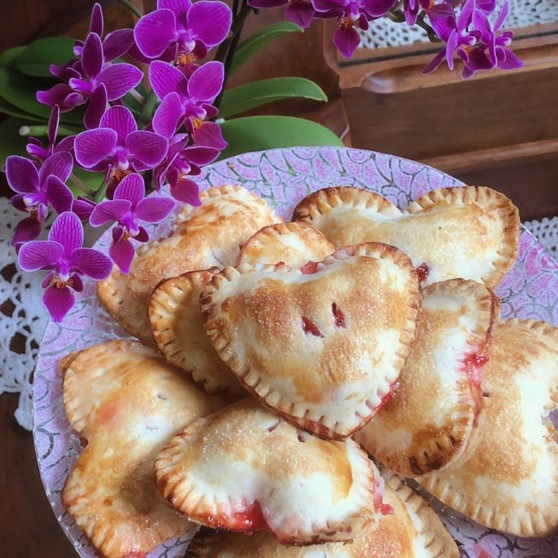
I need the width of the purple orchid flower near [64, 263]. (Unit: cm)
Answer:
4.7 centimetres
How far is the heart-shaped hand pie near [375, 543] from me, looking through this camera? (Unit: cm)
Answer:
40.9 centimetres
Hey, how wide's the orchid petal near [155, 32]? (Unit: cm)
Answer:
2.2 centimetres
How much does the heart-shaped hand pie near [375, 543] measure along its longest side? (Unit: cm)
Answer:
11.5 centimetres
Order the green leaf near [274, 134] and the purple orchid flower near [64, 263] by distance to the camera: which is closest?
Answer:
The purple orchid flower
